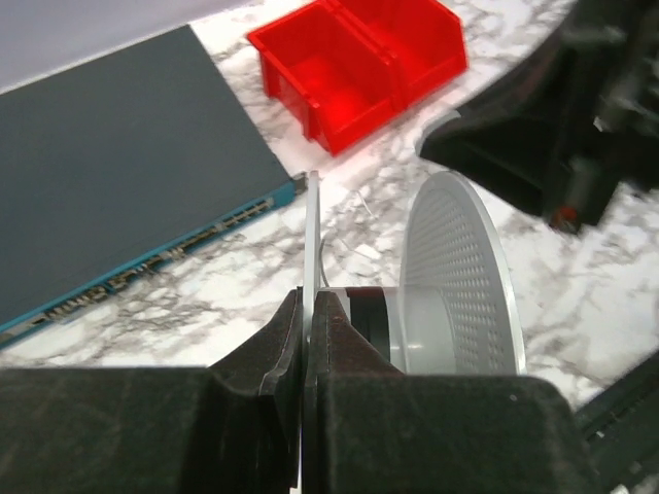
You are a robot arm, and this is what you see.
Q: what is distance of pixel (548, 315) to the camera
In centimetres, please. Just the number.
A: 46.2
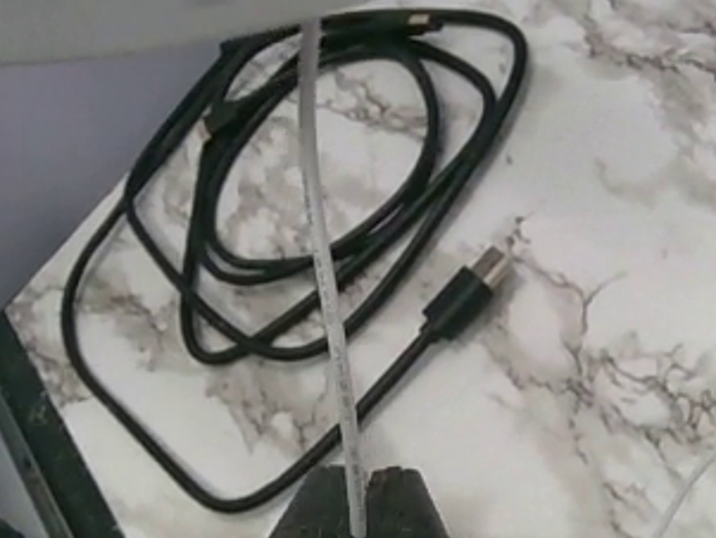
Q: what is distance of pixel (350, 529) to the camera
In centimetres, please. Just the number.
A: 11.1
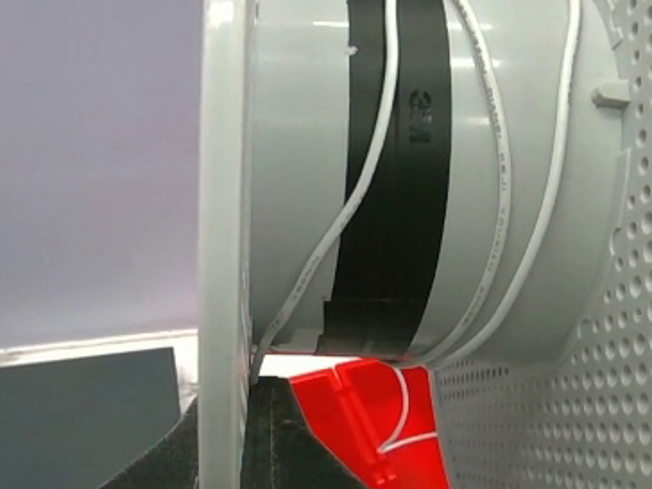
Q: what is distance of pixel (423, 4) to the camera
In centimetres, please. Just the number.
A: 12.6
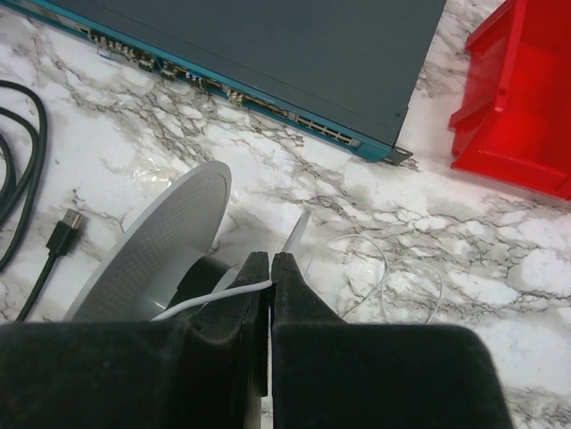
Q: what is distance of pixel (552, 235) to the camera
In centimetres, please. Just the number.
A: 36.7
